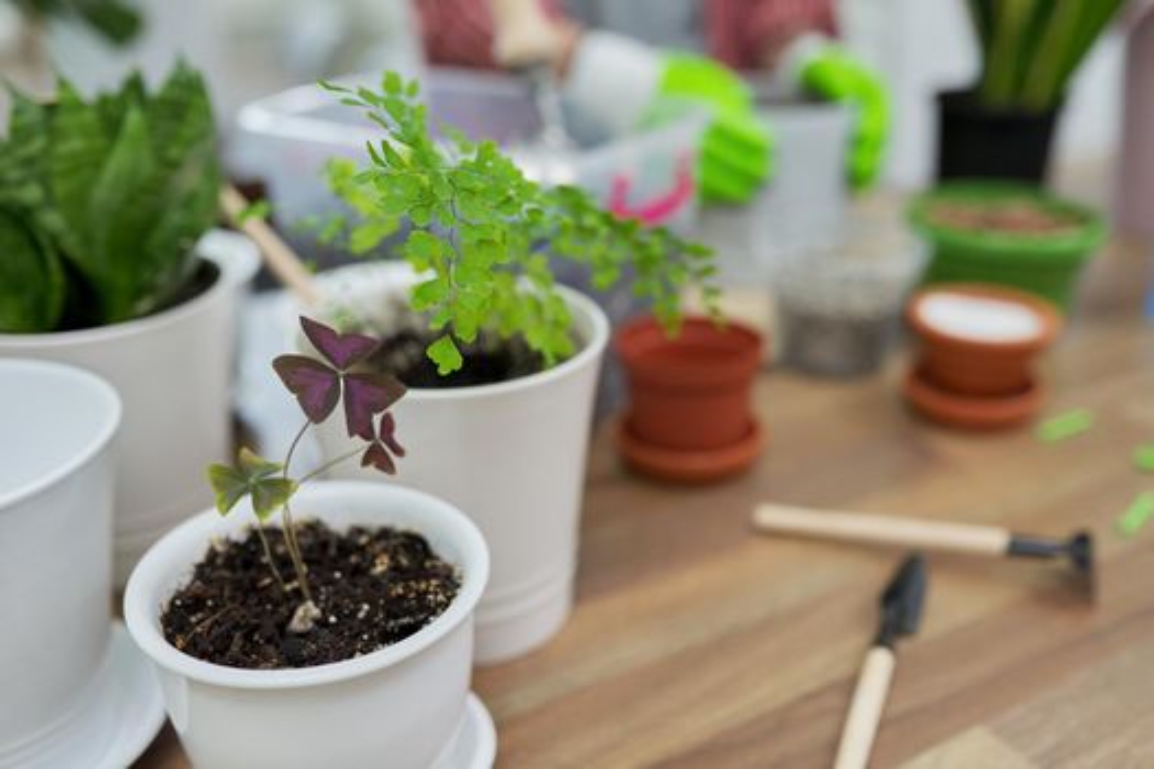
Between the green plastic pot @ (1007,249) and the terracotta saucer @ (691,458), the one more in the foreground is the terracotta saucer.
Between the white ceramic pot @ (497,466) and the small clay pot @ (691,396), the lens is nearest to the white ceramic pot.
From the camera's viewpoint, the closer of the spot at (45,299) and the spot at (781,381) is the spot at (45,299).
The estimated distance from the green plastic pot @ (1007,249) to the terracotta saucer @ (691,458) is 11.0 inches.
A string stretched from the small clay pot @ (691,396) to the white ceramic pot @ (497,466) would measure 6.7 inches.
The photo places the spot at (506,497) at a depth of 28.8 inches.
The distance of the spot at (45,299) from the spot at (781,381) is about 17.2 inches.
